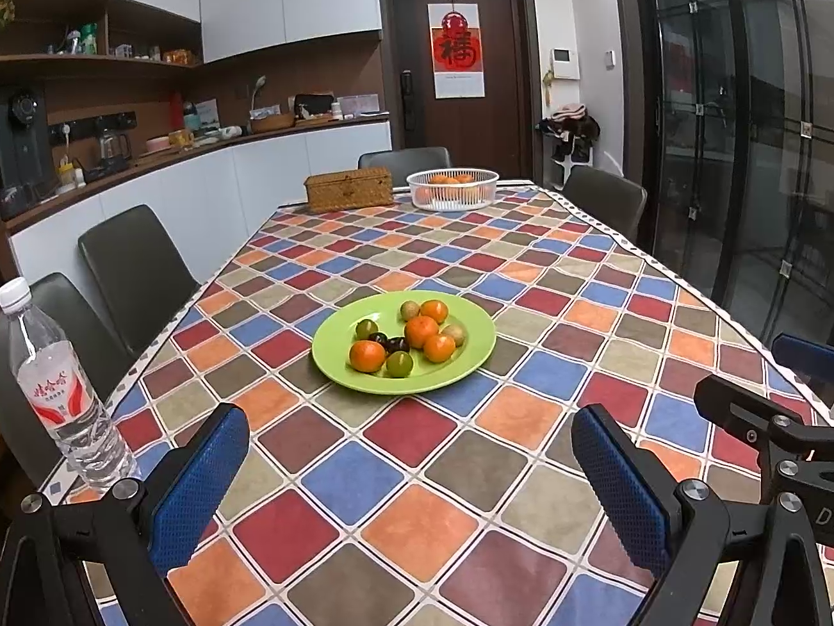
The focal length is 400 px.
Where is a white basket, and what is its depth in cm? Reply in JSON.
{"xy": [476, 193], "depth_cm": 103.0}
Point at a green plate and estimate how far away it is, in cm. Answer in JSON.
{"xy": [334, 337], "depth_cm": 48.5}
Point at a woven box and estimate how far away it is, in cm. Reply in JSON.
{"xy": [362, 187], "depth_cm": 110.7}
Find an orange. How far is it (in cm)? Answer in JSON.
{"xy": [419, 329], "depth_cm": 45.4}
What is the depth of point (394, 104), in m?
2.189
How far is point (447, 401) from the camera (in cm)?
38.7
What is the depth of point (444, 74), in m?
2.275
